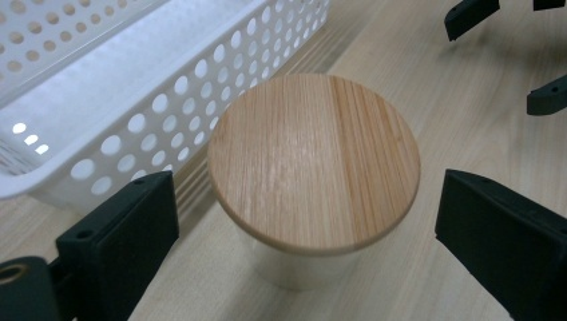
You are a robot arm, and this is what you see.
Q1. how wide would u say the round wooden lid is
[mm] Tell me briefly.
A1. About 66 mm, judging by the image.

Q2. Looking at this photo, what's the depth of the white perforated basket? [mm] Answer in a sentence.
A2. That's 136 mm.

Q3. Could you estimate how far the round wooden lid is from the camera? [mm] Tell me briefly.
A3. Approximately 89 mm.

